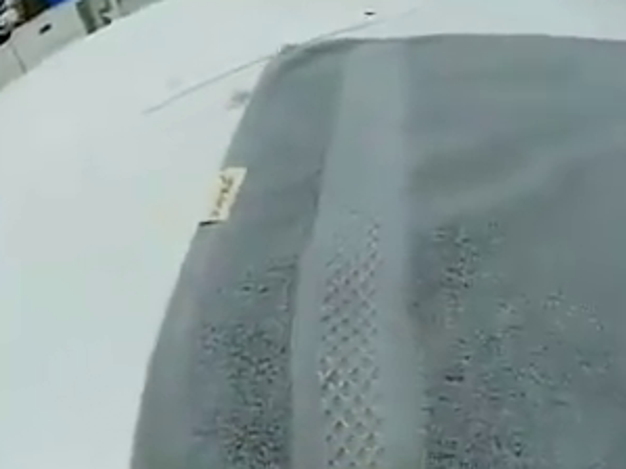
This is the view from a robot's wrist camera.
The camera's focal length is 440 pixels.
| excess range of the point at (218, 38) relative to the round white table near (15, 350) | 26.1 cm |
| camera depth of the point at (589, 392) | 11.1 cm |
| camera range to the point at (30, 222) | 28.2 cm |
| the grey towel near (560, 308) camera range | 13.5 cm |
